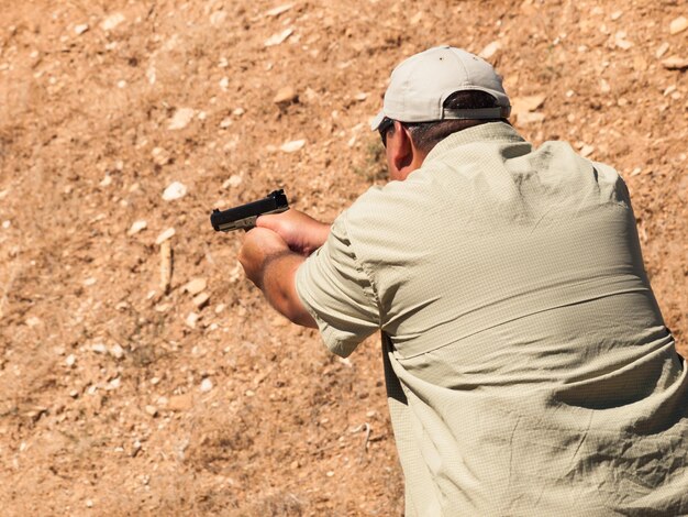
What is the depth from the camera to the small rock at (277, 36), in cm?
1103.9
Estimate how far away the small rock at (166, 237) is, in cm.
989.1
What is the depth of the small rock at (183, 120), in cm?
1075.0
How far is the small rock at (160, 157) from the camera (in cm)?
1051.6
